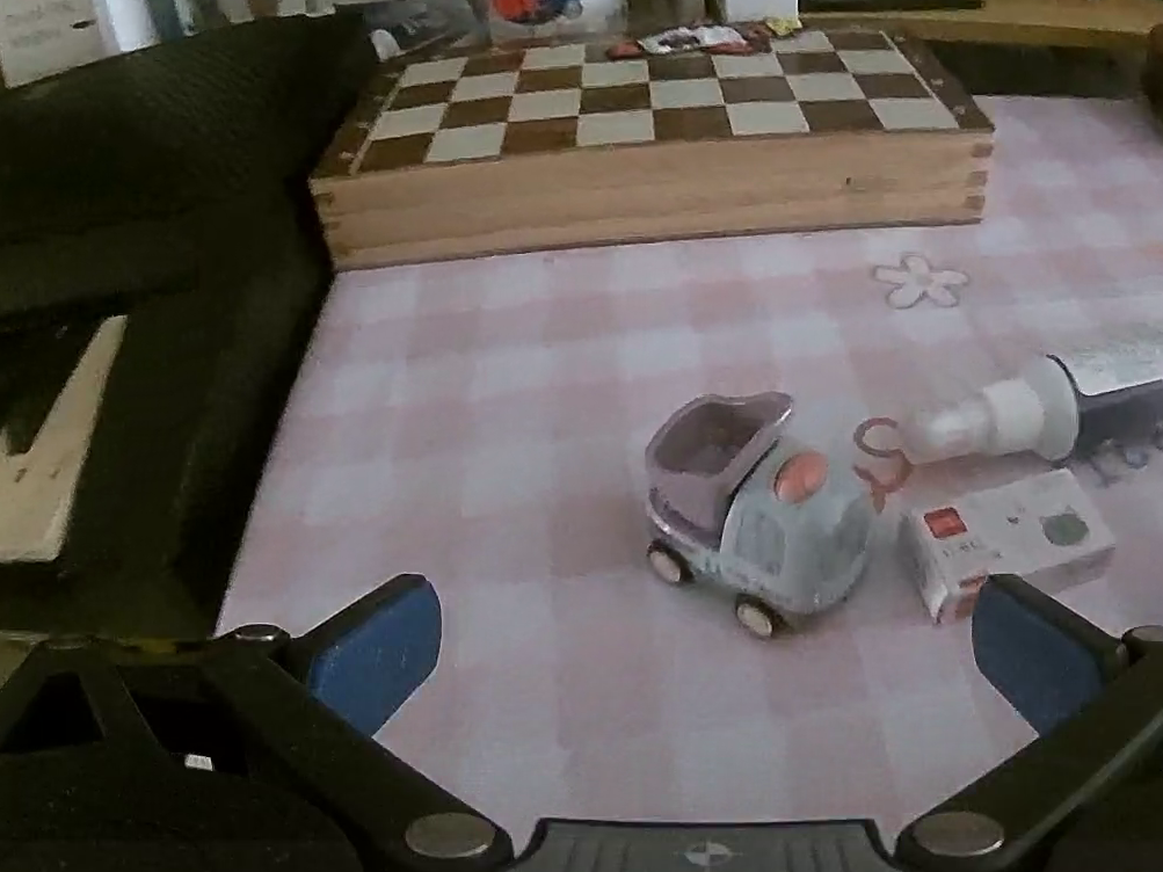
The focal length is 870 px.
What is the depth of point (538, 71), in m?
0.390
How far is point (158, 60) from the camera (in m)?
0.409
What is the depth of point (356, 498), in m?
0.256
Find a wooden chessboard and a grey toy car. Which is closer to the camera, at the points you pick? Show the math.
Wooden chessboard: at (513, 149), depth ≈ 33.1 cm
Grey toy car: at (744, 509), depth ≈ 20.7 cm
Depths: 20.7 < 33.1
Closer to the camera: grey toy car
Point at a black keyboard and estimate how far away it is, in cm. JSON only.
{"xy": [68, 290], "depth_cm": 30.3}
